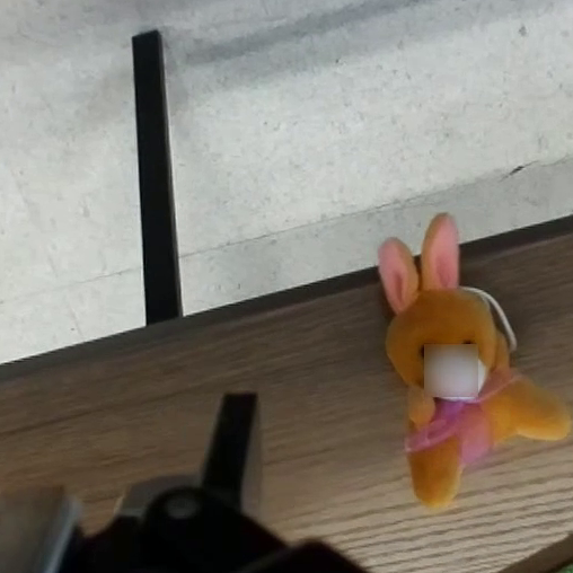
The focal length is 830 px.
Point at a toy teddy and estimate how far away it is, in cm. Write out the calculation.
Location: (476, 404)
Edges: (378, 259), (490, 450)
Size in pixels = √((490 - 378)² + (450 - 259)²) = 221 px
Physical size ≈ 8.0 cm
Distance = focal length × physical size / size in pixels = 830 × 8.0 / 221 = 30.0 cm
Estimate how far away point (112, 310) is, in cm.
112.6
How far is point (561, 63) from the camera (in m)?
0.99
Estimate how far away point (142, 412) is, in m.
0.32
